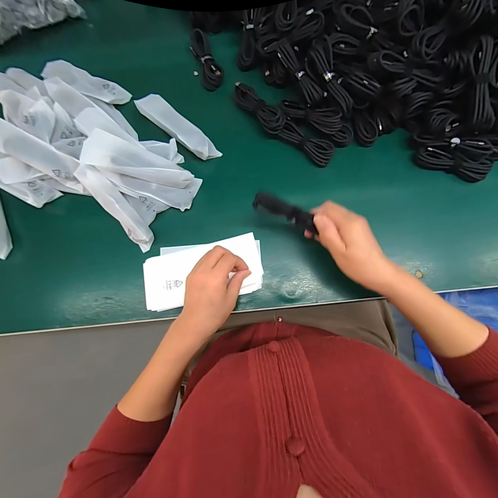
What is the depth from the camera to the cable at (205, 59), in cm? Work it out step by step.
Edges: (195, 28), (216, 89)
Physical size parallel to the image plane ≈ 11.6 cm
Size in the image = √((216 − 195)² + (89 − 28)²) = 65 px
Focal length ≈ 240 px
Depth = focal length × physical size / size in the image = 240 × 11.6 / 65 = 42.8 cm
